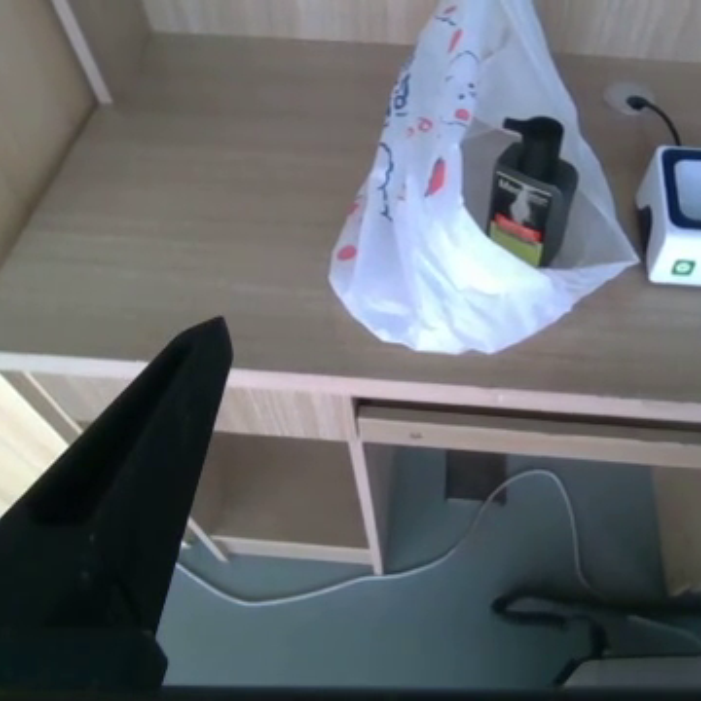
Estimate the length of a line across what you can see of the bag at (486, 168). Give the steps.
Real size ≈ 23.6 cm
Endpoints: (344, 230), (578, 129)
Size in the image = sqrt((578 - 344)^2 + (230 - 129)^2) = 255 px
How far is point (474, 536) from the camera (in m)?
1.169
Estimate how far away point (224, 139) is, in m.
0.679
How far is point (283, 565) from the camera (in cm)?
113.4
